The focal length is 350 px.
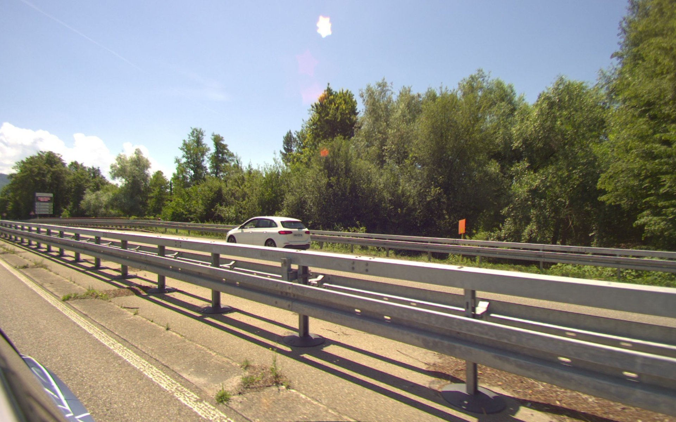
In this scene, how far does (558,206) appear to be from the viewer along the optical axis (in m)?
23.0

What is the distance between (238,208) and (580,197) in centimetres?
2440

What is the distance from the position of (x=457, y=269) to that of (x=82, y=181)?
87.5 meters

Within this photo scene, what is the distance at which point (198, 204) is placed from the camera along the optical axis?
3210 cm

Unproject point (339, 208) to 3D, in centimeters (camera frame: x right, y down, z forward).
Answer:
(48, -6, 2334)

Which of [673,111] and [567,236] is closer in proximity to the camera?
[673,111]

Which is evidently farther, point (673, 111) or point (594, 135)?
point (594, 135)

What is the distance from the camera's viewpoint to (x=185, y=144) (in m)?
61.1

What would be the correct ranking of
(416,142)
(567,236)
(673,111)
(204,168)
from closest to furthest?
(673,111) → (416,142) → (567,236) → (204,168)

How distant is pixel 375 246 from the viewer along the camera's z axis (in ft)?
51.0

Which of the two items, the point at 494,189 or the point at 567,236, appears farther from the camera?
the point at 567,236

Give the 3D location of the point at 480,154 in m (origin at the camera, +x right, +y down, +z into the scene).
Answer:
(9.93, -3.60, 23.64)

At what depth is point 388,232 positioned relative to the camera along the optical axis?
22.1 metres

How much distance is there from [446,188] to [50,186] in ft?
290

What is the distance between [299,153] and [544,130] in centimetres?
2932

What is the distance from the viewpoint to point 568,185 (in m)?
20.4

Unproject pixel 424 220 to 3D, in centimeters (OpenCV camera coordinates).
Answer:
(612, 67, 2332)

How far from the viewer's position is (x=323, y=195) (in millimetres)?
22951

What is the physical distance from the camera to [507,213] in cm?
2796

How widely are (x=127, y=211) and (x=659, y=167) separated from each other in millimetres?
77742

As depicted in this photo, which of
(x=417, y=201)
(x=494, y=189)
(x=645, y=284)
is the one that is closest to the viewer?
(x=645, y=284)

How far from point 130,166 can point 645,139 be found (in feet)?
277

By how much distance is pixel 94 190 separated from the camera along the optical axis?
254 ft
